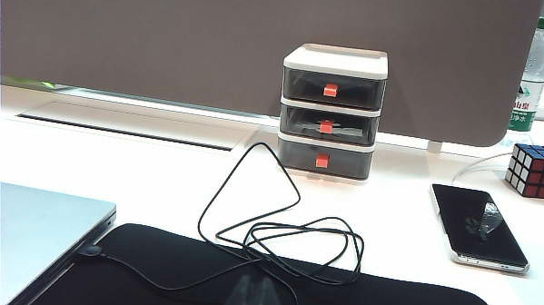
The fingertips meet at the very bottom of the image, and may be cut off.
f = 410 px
> What distance along the pointing axis separates the jaws from the laptop at <45, 226>?
22.0cm
> left/right distance from the fingertips to the laptop at <45, 226>
23.1cm left
